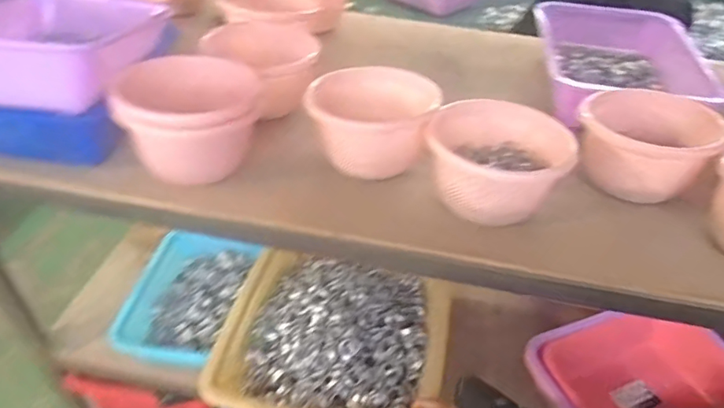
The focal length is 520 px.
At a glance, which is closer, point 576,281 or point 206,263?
point 576,281

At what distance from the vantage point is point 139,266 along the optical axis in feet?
3.260

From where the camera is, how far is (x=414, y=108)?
61.5 cm

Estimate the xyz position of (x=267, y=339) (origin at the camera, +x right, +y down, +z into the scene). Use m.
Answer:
(-0.144, 0.206, 0.791)

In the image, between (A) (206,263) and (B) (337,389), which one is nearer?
(B) (337,389)

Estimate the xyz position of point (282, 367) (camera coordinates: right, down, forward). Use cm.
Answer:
(-11.1, 23.0, 73.3)

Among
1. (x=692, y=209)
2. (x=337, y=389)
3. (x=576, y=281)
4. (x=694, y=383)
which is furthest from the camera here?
(x=694, y=383)

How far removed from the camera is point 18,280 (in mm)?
1787

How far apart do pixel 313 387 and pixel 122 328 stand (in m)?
0.315

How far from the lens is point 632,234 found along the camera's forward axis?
1.869 ft

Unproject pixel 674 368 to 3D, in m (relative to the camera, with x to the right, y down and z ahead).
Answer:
(0.494, 0.259, 0.823)

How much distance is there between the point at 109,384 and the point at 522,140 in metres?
0.747

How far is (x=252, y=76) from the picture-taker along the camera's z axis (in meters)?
0.586

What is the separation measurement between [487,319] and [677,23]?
0.590 meters

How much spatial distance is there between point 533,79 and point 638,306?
16.34 inches

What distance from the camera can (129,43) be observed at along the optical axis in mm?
660

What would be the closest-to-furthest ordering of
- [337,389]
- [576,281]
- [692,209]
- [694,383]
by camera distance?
[576,281], [692,209], [337,389], [694,383]

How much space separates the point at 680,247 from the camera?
55.7cm

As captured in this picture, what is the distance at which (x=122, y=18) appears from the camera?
654 millimetres

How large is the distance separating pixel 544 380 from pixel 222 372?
0.458 meters

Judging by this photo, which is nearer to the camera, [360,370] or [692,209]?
[692,209]

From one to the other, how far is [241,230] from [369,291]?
1.203 ft

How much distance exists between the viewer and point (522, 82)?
2.691 feet
